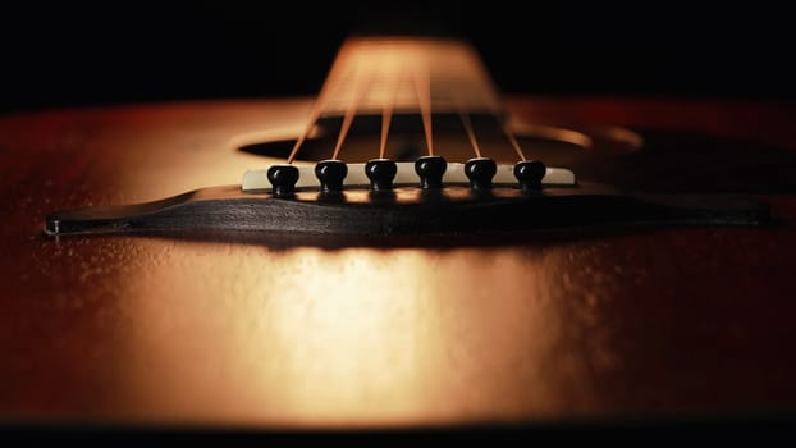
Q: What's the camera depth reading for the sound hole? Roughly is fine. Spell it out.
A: Forty-five centimetres
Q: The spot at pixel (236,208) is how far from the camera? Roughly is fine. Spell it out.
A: Thirty-two centimetres
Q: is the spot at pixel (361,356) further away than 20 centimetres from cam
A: Yes
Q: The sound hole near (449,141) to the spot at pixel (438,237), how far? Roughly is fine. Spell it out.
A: Fourteen centimetres
